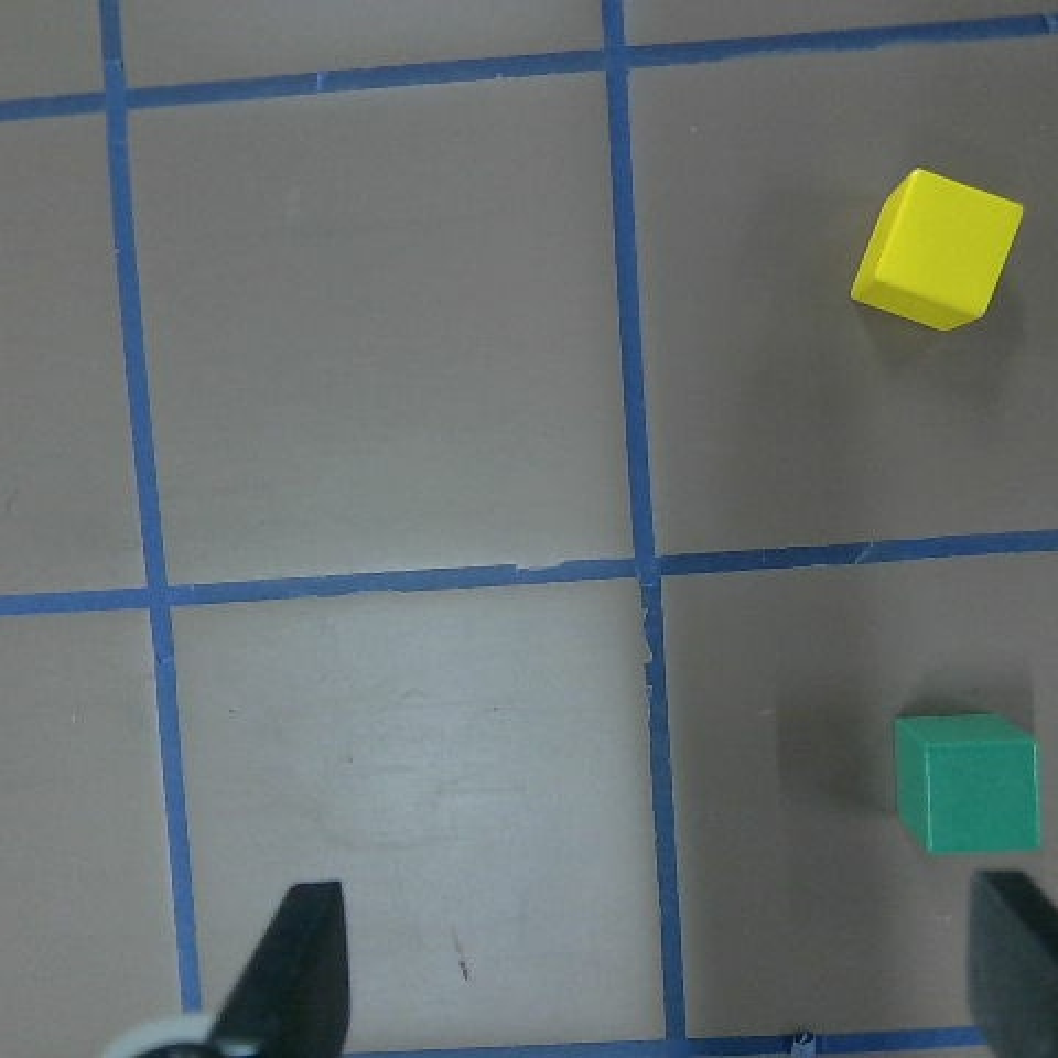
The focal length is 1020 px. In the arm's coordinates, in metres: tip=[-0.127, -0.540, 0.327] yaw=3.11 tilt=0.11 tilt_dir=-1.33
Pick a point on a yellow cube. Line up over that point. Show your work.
Yellow cube: pixel (944, 236)
Spot straight below the gripper: (623, 647)
Offset right in the image ≈ 0.136 m
Offset up in the image ≈ 0.175 m
Image right, in the arm's axes = (cos(yaw), sin(yaw)) = (cos(3.11), sin(3.11)) = (-1.000, 0.032)
Image up, in the arm's axes = (-sin(yaw), cos(yaw)) = (-0.032, -1.000)
Move = offset right × image right + offset up × image up = 0.136 × (-1.000, 0.032) + 0.175 × (-0.032, -1.000) = (-0.142, -0.171) m
Goal = tip + move = (-0.127, -0.540) + (-0.142, -0.171) = (-0.269, -0.711) m
Length of the move = √((-0.142)² + (-0.171)²) = 0.222 m
Lined up before moving (within 0.02 m)? 0.222 ≥ 0.02, so no
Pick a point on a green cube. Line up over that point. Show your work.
Green cube: pixel (968, 770)
Spot straight below the gripper: (623, 647)
Offset right in the image ≈ 0.146 m
Offset up in the image ≈ -0.049 m
Image right, in the arm's axes = (cos(yaw), sin(yaw)) = (cos(3.11), sin(3.11)) = (-1.000, 0.032)
Image up, in the arm's axes = (-sin(yaw), cos(yaw)) = (-0.032, -1.000)
Move = offset right × image right + offset up × image up = 0.146 × (-1.000, 0.032) + (-0.049) × (-0.032, -1.000) = (-0.144, 0.054) m
Goal = tip + move = (-0.127, -0.540) + (-0.144, 0.054) = (-0.271, -0.486) m
Length of the move = √((-0.144)² + 0.054²) = 0.154 m
Lined up before moving (within 0.02 m)? 0.154 ≥ 0.02, so no
